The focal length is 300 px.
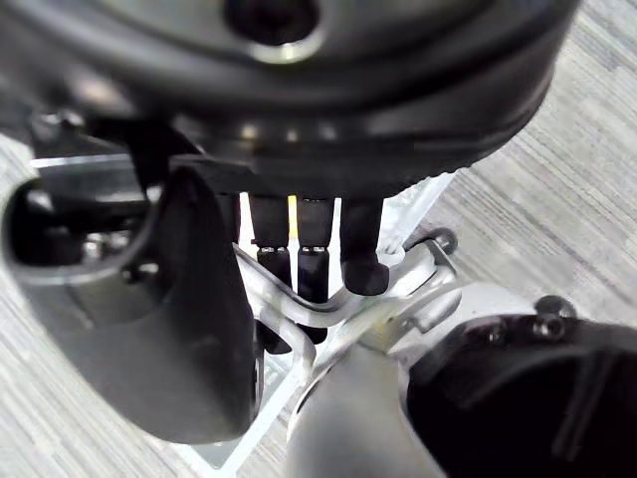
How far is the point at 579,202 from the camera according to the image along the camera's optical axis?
0.55 m

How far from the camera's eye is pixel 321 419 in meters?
0.09

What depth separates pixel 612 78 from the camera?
0.53 metres

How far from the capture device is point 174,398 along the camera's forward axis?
0.211 ft

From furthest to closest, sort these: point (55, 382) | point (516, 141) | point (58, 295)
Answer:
point (55, 382)
point (516, 141)
point (58, 295)

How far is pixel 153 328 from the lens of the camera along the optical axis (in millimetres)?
50

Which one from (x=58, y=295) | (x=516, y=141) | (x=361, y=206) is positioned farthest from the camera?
(x=516, y=141)

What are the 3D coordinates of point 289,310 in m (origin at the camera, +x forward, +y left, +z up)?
(0.119, 0.014, -0.027)

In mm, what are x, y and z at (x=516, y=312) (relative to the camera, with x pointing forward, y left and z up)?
(109, -70, -25)

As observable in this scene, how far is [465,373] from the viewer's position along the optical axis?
8.1 centimetres

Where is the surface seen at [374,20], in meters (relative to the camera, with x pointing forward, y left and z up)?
(0.038, -0.006, 0.028)

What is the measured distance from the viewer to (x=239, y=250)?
0.389ft

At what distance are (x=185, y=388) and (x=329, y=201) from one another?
0.08m

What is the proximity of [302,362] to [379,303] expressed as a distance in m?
0.04

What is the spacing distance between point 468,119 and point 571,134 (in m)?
0.68

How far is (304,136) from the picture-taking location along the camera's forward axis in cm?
4.9

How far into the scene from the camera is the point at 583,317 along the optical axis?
1.851 feet

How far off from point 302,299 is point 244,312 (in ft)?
0.18

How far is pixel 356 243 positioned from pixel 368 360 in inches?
1.78

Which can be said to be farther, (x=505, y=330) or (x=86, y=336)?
(x=505, y=330)

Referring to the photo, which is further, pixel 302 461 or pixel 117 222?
pixel 302 461

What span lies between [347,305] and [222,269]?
7.0cm

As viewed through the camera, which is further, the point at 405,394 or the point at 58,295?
the point at 405,394
